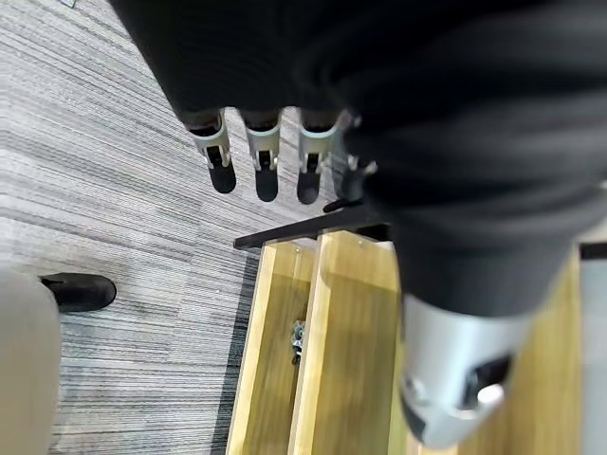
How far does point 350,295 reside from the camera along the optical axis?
54.5cm

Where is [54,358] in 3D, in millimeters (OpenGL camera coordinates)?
(-91, -39, -105)

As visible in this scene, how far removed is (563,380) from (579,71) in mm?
499

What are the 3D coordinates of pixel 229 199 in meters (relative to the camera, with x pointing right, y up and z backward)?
(-0.202, 0.115, -0.728)

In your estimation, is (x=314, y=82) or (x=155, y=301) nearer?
(x=314, y=82)

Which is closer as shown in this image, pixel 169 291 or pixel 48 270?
pixel 48 270

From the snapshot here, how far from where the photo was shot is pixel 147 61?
0.070m

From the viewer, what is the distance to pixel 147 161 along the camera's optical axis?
0.619m

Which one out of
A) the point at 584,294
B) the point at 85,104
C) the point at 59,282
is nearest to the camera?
the point at 584,294

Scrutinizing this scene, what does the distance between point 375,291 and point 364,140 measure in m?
0.546

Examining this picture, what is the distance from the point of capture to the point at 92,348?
542mm

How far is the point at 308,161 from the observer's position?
155 millimetres

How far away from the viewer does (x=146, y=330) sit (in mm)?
599

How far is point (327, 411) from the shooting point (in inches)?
19.44

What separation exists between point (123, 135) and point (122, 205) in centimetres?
14.2

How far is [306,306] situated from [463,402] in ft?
2.133

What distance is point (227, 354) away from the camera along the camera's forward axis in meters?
0.697

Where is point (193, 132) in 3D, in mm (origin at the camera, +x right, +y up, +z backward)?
(-51, 50, -130)

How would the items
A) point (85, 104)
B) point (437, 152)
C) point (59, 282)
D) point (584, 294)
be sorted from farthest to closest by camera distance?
point (85, 104)
point (59, 282)
point (584, 294)
point (437, 152)

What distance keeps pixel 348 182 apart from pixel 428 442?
0.362 ft

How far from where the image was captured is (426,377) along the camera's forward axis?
0.217 ft

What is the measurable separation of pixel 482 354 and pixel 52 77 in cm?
76.0
